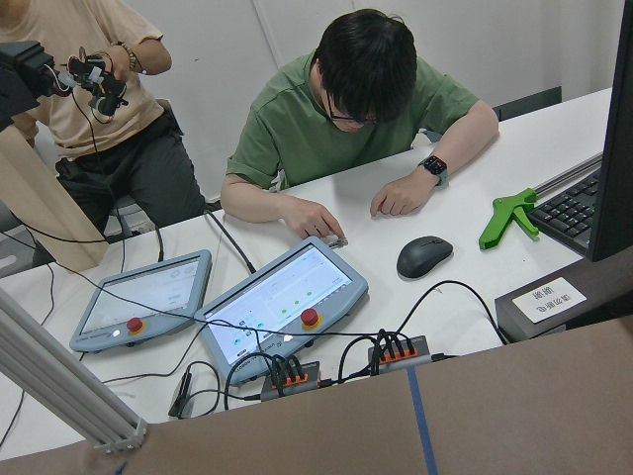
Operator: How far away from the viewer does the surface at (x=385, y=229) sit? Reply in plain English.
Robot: The depth is 95.6 cm.
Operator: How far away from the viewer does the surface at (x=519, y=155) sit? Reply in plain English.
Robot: The depth is 99.4 cm.
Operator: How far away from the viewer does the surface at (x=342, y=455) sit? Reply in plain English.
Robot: The depth is 51.9 cm.
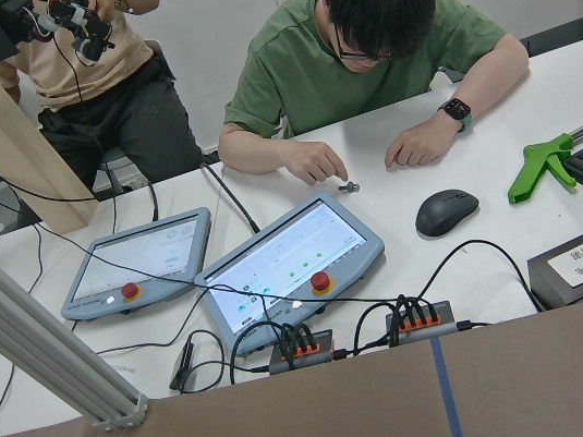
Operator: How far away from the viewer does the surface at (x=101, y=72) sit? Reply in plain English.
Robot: The depth is 146.1 cm.
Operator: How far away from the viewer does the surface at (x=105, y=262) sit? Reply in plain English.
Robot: The depth is 106.8 cm.
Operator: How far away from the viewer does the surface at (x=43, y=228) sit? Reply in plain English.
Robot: The depth is 133.6 cm.
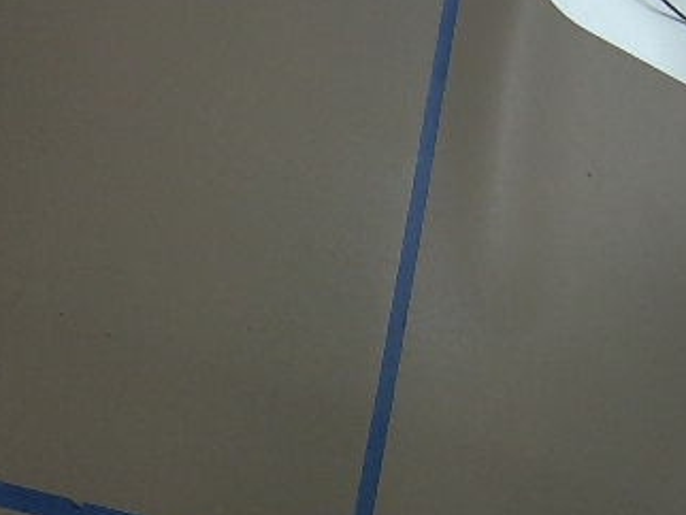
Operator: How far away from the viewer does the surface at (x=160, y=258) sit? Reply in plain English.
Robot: The depth is 48.5 cm.
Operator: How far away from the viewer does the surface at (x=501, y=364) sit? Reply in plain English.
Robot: The depth is 55.4 cm.
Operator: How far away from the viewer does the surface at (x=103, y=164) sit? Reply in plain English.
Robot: The depth is 48.9 cm.
